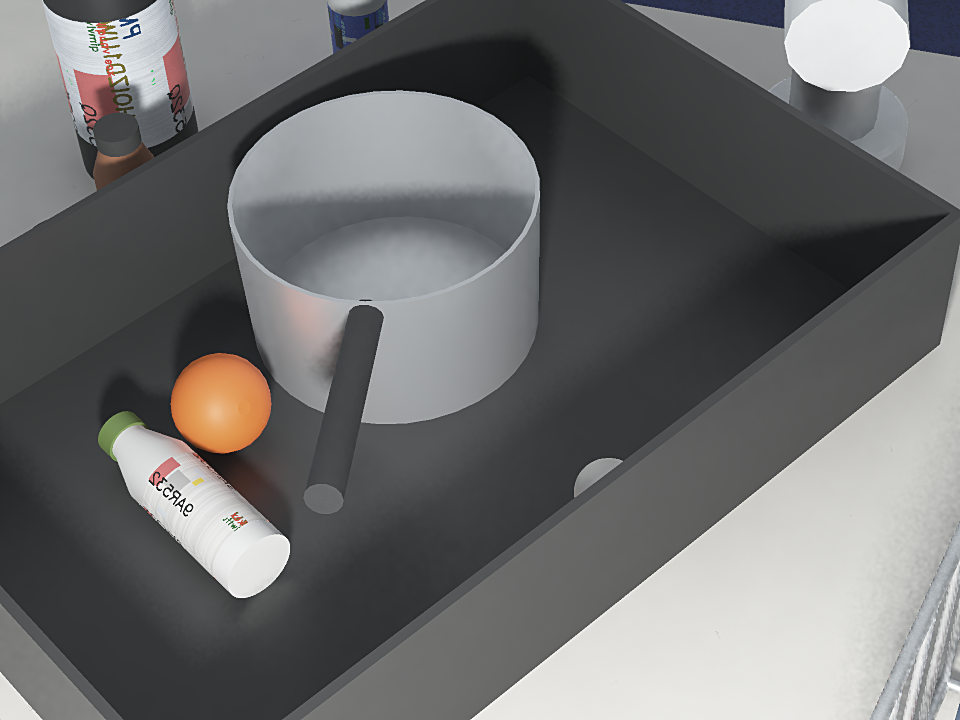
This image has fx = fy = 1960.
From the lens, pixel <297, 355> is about 1.25 meters away.
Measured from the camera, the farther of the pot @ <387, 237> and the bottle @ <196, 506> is the pot.
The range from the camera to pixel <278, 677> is 1.15 meters.
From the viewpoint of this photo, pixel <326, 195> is 1.37 meters away.
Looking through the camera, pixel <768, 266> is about 1.36 meters away.
